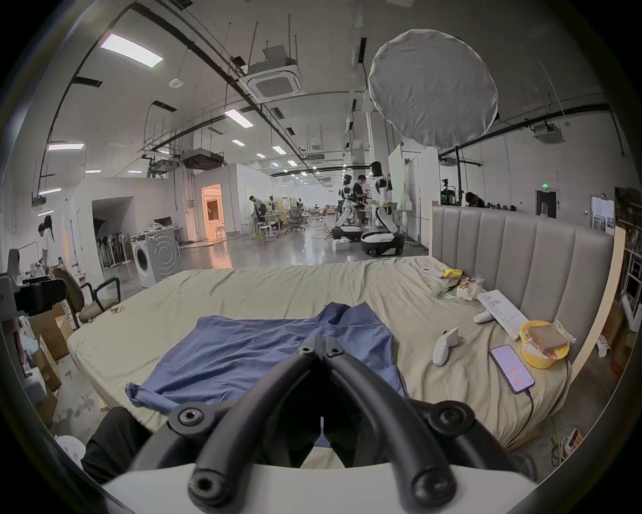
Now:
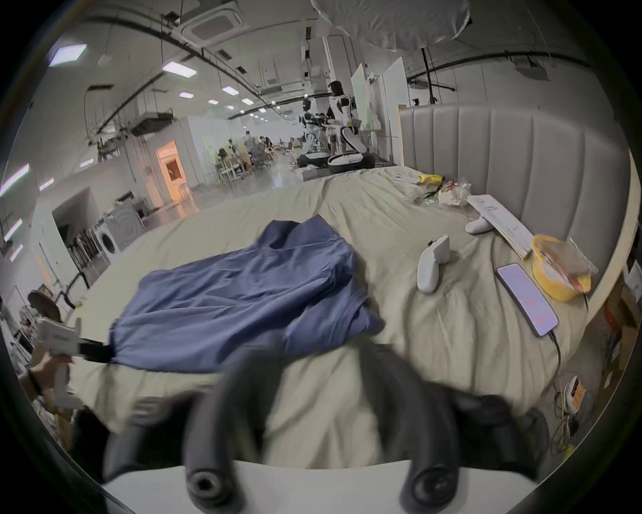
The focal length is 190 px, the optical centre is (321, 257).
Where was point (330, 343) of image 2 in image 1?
hidden
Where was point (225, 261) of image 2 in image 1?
[291, 326]
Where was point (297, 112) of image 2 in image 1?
[335, 181]
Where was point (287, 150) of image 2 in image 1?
[321, 216]
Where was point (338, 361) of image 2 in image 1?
hidden
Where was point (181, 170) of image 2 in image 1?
[221, 213]
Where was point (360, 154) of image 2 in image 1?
[391, 233]
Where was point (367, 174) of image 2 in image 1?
[400, 263]
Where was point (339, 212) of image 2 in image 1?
[379, 300]
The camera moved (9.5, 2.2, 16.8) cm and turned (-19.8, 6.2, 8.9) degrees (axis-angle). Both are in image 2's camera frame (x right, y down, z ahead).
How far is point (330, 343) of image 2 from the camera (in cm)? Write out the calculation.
In image 1: hidden, so can't triangulate
Estimated depth ≈ 22.4 cm
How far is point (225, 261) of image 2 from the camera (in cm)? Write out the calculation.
In image 1: (291, 326)
Lens distortion: too large to triangulate
Estimated depth ≈ 42.6 cm
